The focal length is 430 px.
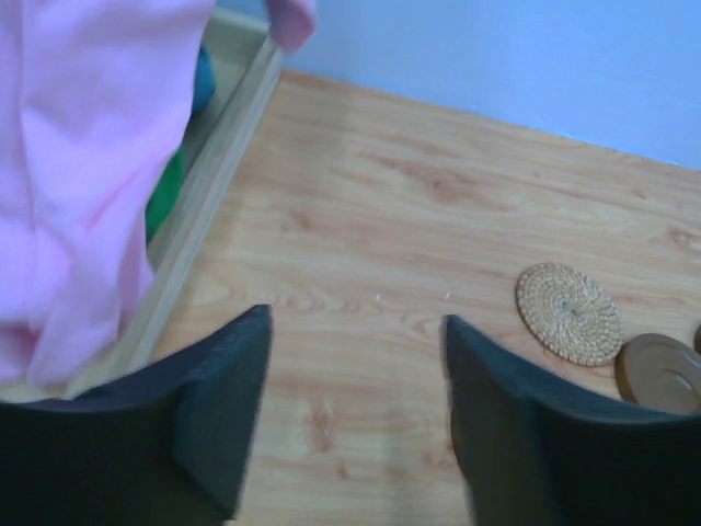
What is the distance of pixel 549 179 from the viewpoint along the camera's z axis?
1.692ft

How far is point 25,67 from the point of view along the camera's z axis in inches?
7.27

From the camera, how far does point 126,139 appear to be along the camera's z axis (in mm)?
215

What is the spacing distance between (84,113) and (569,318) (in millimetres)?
393

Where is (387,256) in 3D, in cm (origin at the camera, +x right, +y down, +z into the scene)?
(2.7, -0.9, 38.7)

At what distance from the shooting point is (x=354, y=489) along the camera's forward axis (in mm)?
270

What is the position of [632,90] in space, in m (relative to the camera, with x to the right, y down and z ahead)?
(0.342, -0.219, 0.524)

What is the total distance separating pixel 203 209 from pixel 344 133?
0.207 metres

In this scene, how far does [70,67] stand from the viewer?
190 mm

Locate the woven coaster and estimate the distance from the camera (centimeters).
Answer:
[567,313], 39.2 centimeters

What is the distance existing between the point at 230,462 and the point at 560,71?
1.861 ft

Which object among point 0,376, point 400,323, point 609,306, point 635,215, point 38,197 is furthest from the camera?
point 635,215

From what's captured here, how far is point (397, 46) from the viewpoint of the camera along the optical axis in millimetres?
499

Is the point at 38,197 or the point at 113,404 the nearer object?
the point at 113,404

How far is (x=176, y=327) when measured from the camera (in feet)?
1.000

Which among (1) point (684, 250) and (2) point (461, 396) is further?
(1) point (684, 250)

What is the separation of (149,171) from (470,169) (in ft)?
1.202

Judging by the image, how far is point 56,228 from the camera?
20.8 centimetres
